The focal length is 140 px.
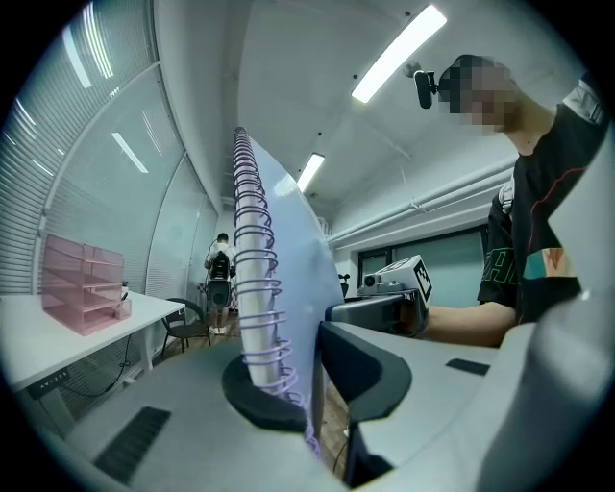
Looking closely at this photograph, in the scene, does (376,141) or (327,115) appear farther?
(376,141)

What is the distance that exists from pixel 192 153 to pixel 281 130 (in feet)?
4.665

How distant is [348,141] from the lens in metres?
2.075

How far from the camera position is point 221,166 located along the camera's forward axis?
8.060 feet

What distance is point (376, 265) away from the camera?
3.065m

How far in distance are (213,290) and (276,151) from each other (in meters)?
2.730

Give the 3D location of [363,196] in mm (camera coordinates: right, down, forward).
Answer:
(1213, -1150, 3003)

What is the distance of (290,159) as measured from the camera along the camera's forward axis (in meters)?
2.688

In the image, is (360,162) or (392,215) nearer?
(392,215)

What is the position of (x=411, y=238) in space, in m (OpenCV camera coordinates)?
(1.684, -0.157, 2.089)

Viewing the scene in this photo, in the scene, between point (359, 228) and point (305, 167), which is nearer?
point (305, 167)

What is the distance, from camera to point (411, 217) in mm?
2045

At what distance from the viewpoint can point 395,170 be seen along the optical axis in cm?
222.5

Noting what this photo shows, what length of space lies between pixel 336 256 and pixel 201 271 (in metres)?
3.279

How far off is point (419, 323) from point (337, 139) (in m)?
2.737

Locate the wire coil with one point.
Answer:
(255, 288)

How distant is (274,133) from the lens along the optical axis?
2.049 m

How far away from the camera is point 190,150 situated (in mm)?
1275
